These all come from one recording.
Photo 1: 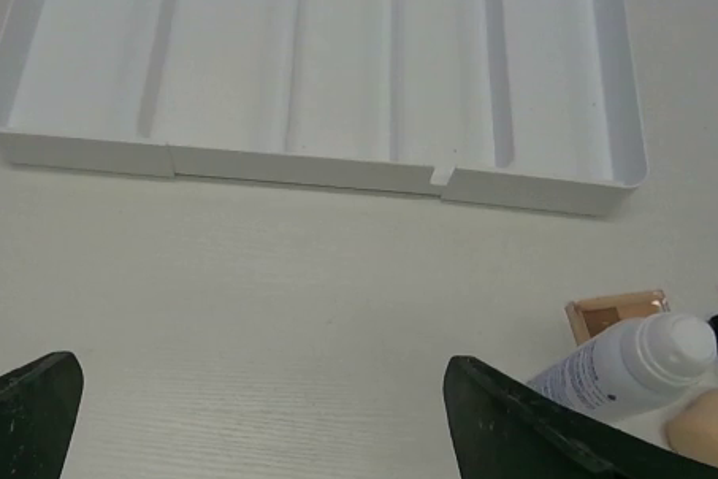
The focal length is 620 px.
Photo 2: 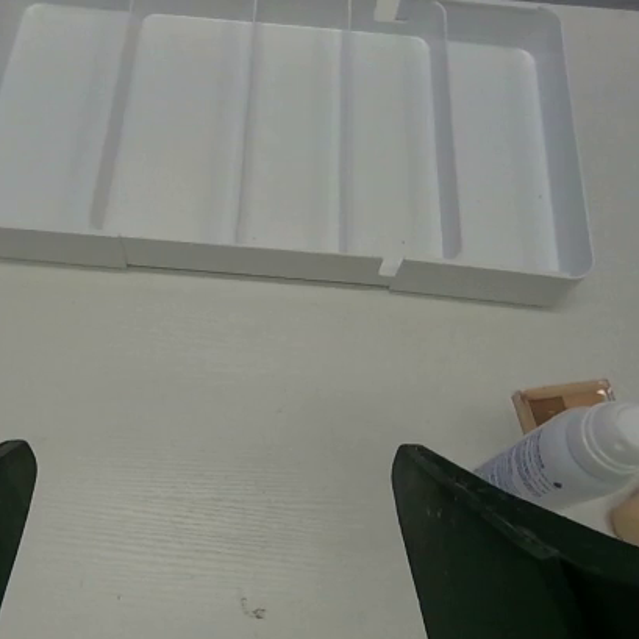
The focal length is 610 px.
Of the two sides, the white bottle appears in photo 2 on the right.
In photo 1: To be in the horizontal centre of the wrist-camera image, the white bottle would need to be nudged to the left.
